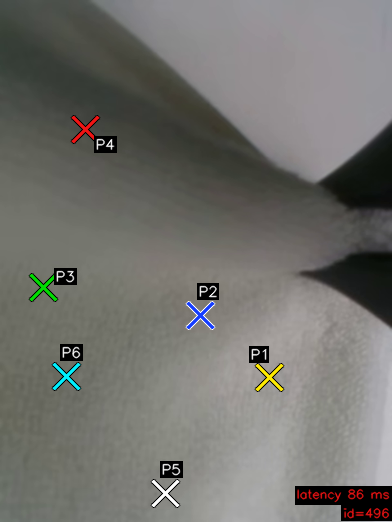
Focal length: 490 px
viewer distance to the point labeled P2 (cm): 10.1
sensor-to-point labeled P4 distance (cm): 9.4
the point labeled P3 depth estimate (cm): 8.9
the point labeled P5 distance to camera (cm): 9.4
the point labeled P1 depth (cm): 10.6
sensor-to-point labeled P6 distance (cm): 9.0
